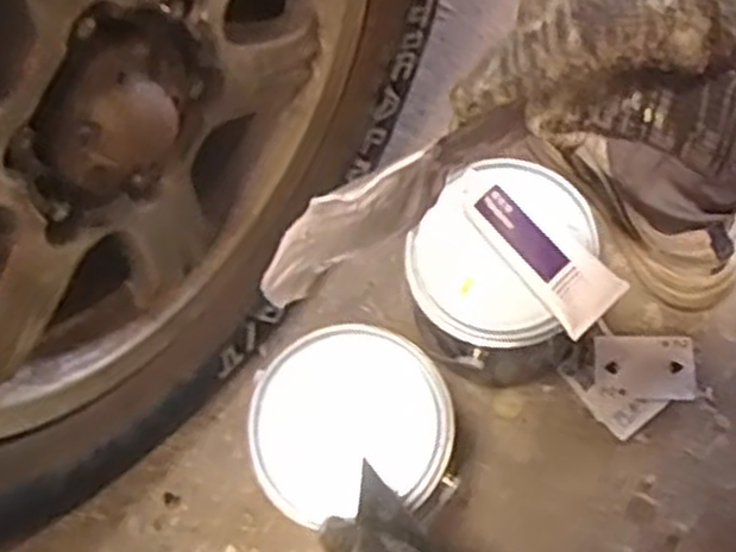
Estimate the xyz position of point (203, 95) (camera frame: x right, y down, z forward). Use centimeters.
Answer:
(-10.6, -11.6, 58.9)

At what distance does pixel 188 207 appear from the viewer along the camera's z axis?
63.6 centimetres

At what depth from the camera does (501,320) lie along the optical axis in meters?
0.655

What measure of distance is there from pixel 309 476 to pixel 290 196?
22.9 cm

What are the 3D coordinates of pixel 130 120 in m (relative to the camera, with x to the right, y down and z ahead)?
(-0.131, -0.086, 0.506)

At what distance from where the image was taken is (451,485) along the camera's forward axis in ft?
2.138

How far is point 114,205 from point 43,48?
5.91 inches

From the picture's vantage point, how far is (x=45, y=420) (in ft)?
1.963

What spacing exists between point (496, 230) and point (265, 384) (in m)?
0.200

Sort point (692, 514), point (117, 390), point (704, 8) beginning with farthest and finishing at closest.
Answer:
point (692, 514)
point (117, 390)
point (704, 8)

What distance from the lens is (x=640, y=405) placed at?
76.9cm

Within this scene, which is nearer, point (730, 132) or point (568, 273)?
point (730, 132)

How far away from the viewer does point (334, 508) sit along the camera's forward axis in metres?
0.633

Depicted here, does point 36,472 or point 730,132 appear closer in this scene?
point 730,132

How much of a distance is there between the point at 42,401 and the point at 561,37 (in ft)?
1.477

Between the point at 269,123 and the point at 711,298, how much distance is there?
39.8 centimetres

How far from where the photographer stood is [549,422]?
776 millimetres

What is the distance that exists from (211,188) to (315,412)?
0.185m

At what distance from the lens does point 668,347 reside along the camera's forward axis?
78.0cm

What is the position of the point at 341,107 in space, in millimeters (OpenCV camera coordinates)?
(-21, -133, 718)

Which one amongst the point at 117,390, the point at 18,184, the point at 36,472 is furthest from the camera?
the point at 117,390

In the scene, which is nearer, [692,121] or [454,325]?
[692,121]

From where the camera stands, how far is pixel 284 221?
0.744 metres
